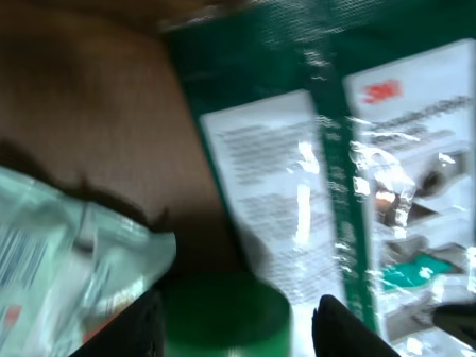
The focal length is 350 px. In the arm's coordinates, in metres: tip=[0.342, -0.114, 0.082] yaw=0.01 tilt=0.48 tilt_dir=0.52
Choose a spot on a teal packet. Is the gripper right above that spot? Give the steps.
Teal packet: at (63, 260)
Going straight down, the gripper lands at: (161, 219)
Offset right in the picture ≈ -0.045 m
Offset up in the picture ≈ -0.006 m
Picture right, in the arm's axes = (cos(yaw), sin(yaw)) = (cos(0.01), sin(0.01)) = (1.000, 0.010)
Picture up, in the arm's axes = (-sin(yaw), cos(yaw)) = (-0.010, 1.000)
Move = offset right × picture right + offset up × picture up = -0.045 × (1.000, 0.010) + (-0.006) × (-0.010, 1.000) = (-0.045, -0.006) m
New position = tip + move = (0.342, -0.114) + (-0.045, -0.006) = (0.297, -0.120) m
Length of the move = √((-0.045)² + (-0.006)²) = 0.045 m
Lined up (within 0.02 m)? 0.045 ≥ 0.02, so no
